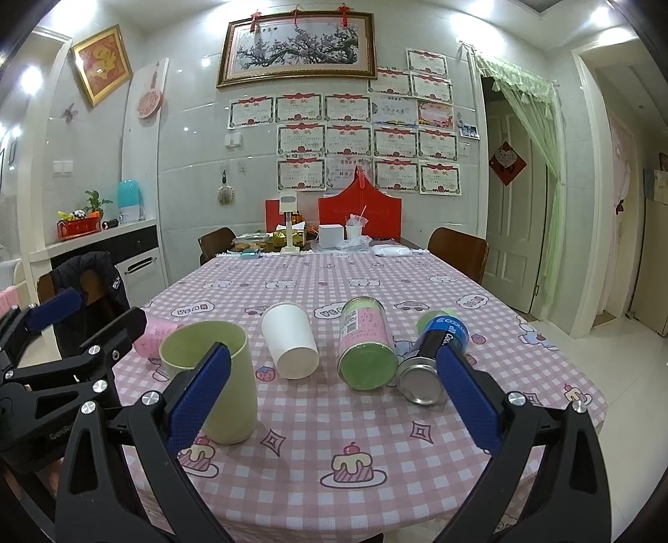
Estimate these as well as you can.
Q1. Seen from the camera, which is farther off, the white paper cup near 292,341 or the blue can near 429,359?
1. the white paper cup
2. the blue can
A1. 1

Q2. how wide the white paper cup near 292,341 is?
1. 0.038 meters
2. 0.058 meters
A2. 2

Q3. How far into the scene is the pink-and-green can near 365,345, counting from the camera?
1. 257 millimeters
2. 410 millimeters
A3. 1

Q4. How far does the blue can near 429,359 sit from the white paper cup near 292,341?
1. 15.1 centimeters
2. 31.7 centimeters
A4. 1

